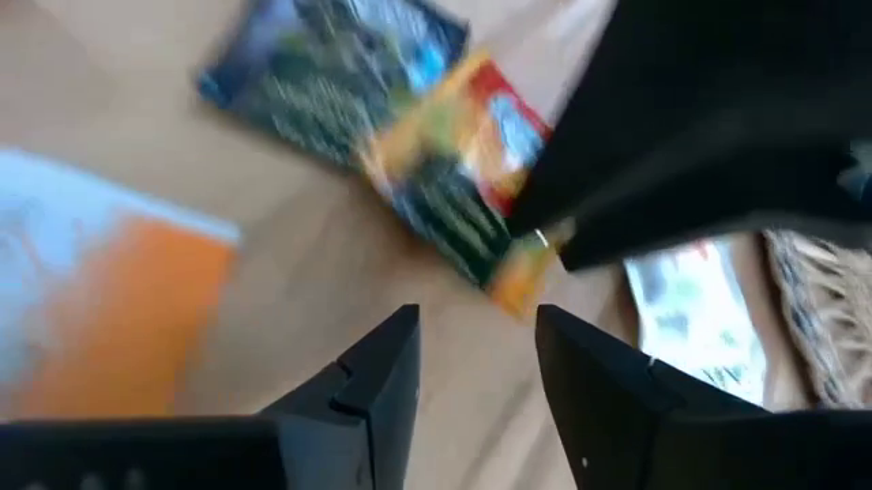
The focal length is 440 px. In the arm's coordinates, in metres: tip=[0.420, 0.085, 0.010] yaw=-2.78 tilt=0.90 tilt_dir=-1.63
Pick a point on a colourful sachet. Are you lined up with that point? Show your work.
Colourful sachet: pixel (463, 184)
Going straight down, the gripper lands at: (454, 337)
Gap right in the picture ≈ -0.001 m
Gap up in the picture ≈ 0.045 m
Picture right, in the arm's axes = (cos(yaw), sin(yaw)) = (cos(-2.78), sin(-2.78)) = (-0.935, -0.354)
Picture up, in the arm's axes = (-sin(yaw), cos(yaw)) = (0.354, -0.935)
Move = gap right * picture right + gap up * picture up = -0.001 * (-0.935, -0.354) + 0.045 * (0.354, -0.935) = (0.017, -0.042) m
Target = tip + move = (0.420, 0.085) + (0.017, -0.042) = (0.437, 0.043) m
Distance to move = sqrt(0.017^2 + (-0.042)^2) = 0.045 m
Lined up (within 0.02 m)? 0.045 >= 0.02, so no
